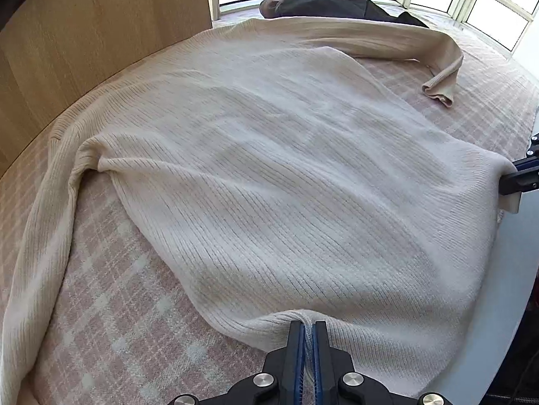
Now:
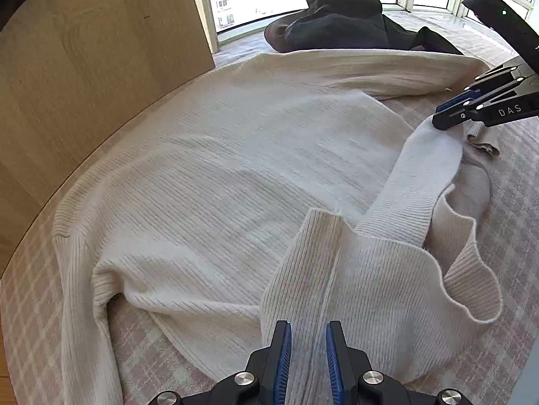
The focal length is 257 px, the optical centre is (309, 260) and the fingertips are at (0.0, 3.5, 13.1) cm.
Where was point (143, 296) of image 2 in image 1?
[113, 159]
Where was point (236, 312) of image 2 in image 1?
[198, 176]
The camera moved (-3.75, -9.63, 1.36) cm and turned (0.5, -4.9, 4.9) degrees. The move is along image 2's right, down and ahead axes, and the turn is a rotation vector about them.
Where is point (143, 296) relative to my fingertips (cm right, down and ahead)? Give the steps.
Same point in image 1: (113, 159)
Lens distortion: too large to triangulate
Depth ≈ 17.1 cm
Right of the camera ≈ -13.2 cm
Down from the camera ≈ 2.8 cm
Offset = (right, down, depth) - fingertips = (-13.2, 2.8, 17.1) - (0.0, 3.5, 13.1) = (-13.2, -0.7, 4.0) cm
If I closed now, would that point be between the fingertips? no
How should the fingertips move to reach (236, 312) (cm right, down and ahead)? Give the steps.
Same point in image 1: (198, 176)
Lens distortion: too large to triangulate
Depth ≈ 17.5 cm
Right of the camera ≈ -5.2 cm
Down from the camera ≈ 3.7 cm
Offset = (right, down, depth) - fingertips = (-5.2, 3.7, 17.5) - (0.0, 3.5, 13.1) = (-5.2, 0.2, 4.4) cm
If I closed now, would that point be between the fingertips? no
